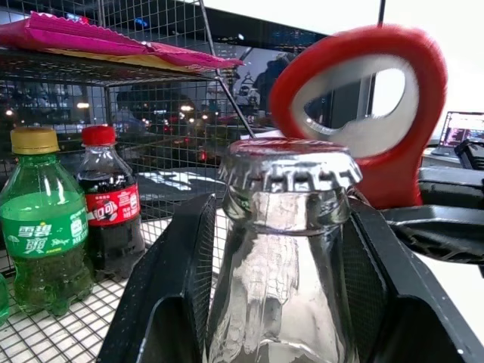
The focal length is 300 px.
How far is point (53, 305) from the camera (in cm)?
25.9
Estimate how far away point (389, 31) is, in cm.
7.1
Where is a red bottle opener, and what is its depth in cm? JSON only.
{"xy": [387, 144], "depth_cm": 9.6}
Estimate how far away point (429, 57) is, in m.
0.073
